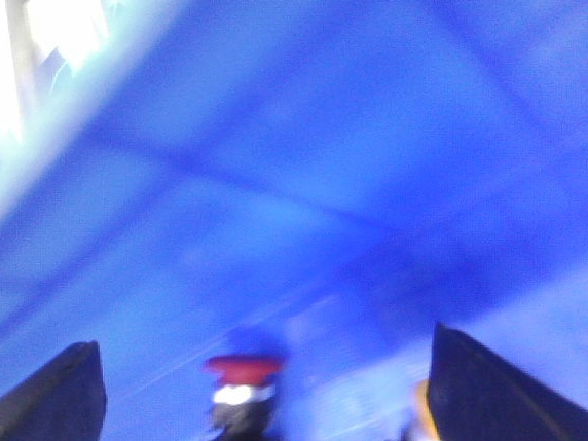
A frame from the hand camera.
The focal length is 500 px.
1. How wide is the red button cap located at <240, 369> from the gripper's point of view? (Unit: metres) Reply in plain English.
The span of the red button cap located at <240, 369> from edge to edge is 0.013 m.
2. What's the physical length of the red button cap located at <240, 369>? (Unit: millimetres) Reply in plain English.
The length of the red button cap located at <240, 369> is about 35 mm.
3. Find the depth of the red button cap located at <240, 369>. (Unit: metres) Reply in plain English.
The distance from the camera to the red button cap located at <240, 369> is 0.240 m.
